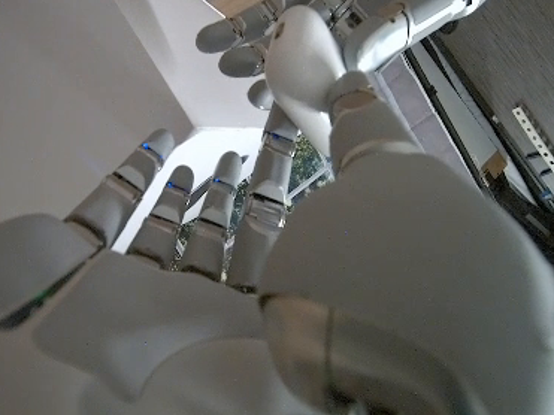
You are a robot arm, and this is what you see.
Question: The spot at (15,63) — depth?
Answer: 0.21 meters

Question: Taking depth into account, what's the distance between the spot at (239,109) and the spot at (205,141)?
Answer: 0.07 meters

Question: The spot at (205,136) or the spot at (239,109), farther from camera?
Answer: the spot at (239,109)

